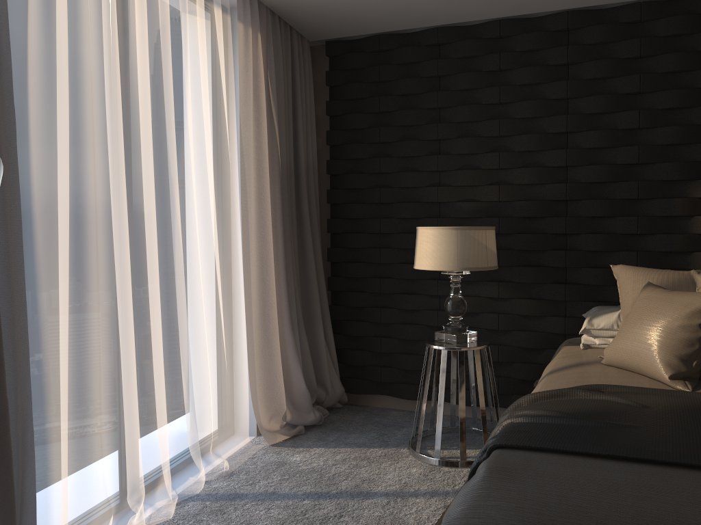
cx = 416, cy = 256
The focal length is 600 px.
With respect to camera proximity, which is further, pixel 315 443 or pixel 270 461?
pixel 315 443

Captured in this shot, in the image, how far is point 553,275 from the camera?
3619mm

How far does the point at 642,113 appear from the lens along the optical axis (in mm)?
3375

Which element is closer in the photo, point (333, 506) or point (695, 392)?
point (695, 392)

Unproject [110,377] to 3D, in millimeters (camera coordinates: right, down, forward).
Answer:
(-1152, 454, 2266)

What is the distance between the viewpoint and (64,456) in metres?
2.01

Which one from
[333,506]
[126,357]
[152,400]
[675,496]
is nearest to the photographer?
[675,496]

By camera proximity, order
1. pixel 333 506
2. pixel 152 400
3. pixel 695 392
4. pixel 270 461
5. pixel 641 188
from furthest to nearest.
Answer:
pixel 641 188 > pixel 270 461 > pixel 333 506 > pixel 152 400 > pixel 695 392

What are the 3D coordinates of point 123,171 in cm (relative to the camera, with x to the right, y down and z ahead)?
(-109, -32, 225)

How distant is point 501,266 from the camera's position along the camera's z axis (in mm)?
3744

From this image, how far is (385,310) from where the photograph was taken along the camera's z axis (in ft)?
13.1

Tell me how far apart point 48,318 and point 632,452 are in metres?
1.84

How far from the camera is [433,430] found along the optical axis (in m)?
3.58

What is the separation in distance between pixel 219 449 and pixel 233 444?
0.14 metres

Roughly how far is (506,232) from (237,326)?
65.6 inches

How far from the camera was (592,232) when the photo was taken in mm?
3532

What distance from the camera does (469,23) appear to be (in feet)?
12.4

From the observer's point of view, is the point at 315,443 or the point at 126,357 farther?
the point at 315,443

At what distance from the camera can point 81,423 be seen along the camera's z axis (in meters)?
2.14

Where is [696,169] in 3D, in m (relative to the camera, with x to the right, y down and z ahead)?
(1.54, -0.48, 3.31)

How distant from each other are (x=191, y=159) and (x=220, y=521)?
158cm

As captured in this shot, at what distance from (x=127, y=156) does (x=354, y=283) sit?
1969mm

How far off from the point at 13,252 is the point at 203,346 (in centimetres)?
121
